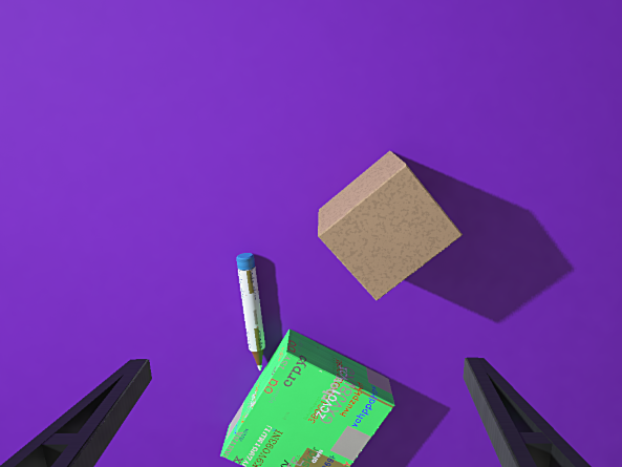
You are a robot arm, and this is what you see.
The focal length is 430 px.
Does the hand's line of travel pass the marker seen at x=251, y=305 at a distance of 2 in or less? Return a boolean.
False
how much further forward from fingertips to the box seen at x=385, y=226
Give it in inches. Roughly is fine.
5 in.
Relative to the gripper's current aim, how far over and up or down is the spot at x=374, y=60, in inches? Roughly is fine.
1 in to the right, 4 in up.
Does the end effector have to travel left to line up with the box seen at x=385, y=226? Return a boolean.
False
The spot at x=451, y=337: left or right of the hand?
Right.
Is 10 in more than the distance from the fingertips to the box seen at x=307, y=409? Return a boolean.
True
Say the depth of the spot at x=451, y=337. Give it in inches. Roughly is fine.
13 in.
